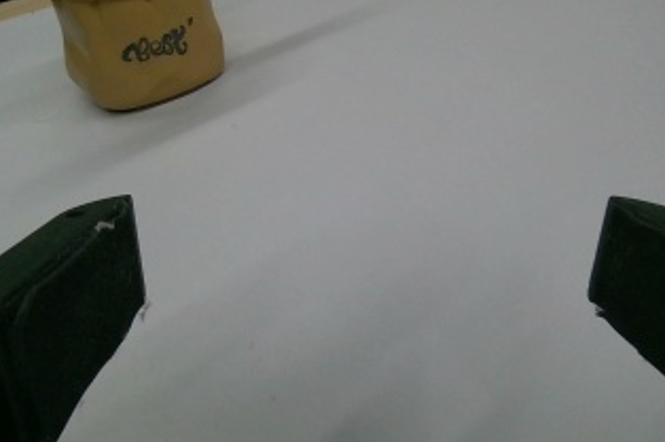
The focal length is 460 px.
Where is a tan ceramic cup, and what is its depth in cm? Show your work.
Position in the image: (138, 26)
Endpoints: (64, 39), (210, 2)
Span in the image = sqrt((210 - 64)^2 + (39 - 2)^2) = 151 px
Actual span: about 7.3 cm
Depth = focal length * actual span / span in the image = 460 * 7.3 / 151 = 22.2 cm
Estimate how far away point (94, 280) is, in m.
0.074
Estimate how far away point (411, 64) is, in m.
0.264
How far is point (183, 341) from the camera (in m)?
0.153
